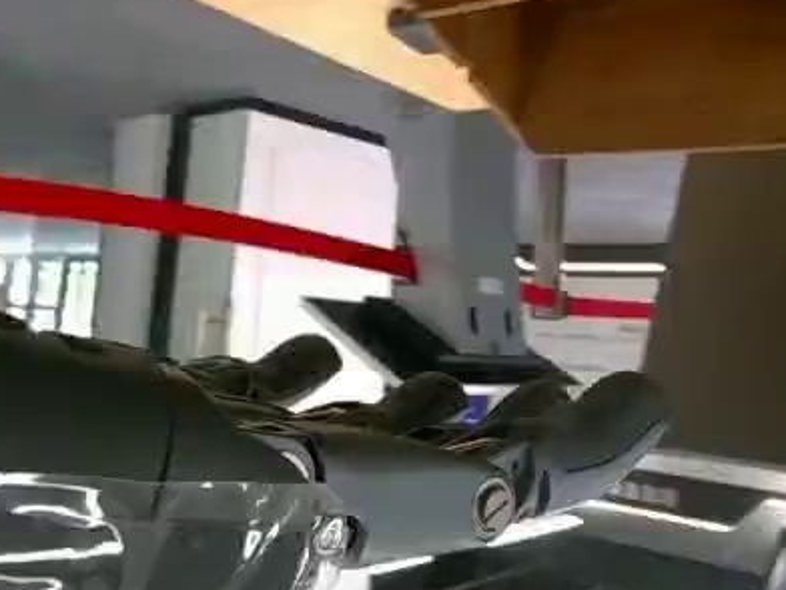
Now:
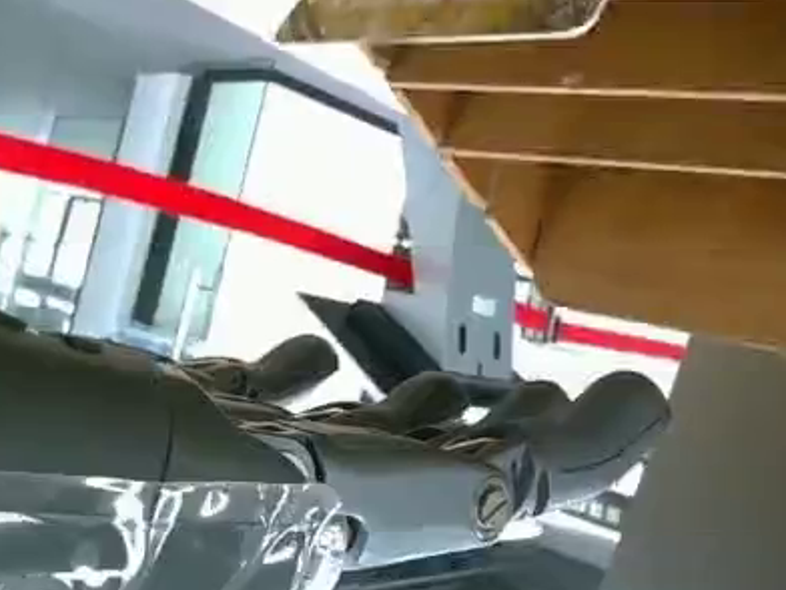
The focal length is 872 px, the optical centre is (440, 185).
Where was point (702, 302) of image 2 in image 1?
[673, 124]
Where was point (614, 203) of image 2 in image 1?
[584, 58]
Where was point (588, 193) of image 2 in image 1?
[559, 54]
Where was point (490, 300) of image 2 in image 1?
[496, 279]
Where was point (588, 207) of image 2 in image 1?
[561, 66]
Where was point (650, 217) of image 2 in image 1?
[617, 62]
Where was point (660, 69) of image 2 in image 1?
out of view
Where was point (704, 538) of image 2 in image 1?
[714, 365]
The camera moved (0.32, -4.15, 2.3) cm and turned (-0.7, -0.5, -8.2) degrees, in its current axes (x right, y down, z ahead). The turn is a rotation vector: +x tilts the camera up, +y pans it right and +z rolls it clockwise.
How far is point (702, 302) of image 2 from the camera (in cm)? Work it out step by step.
Same point in image 1: (673, 124)
Lens distortion: small
With the camera's turn undone = (673, 124) rotated by (0.7, 0.5, 8.2) degrees = (688, 148)
Parallax in y = 148 − 302 = -154 px
Pixels from centre = 148 − 185 = -37 px
Depth = (focal length × move down − pixels from centre × move ahead) ÷ parallax = (872 × (-4.15) − (-37) × 2.3) ÷ (-154) = (-3618.8 − (-85.1)) ÷ (-154) = -3533.7 ÷ (-154) = 22.9 cm
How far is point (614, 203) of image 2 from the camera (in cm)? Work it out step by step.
Same point in image 1: (584, 58)
Lens distortion: small
With the camera's turn undone = (584, 58) rotated by (0.7, 0.5, 8.2) degrees = (610, 69)
Parallax in y = 69 − 203 = -134 px
Pixels from centre = 69 − 185 = -116 px
Depth = (focal length × move down − pixels from centre × move ahead) ÷ parallax = (872 × (-4.15) − (-116) × 2.3) ÷ (-134) = (-3618.8 − (-266.8)) ÷ (-134) = -3352 ÷ (-134) = 25.0 cm
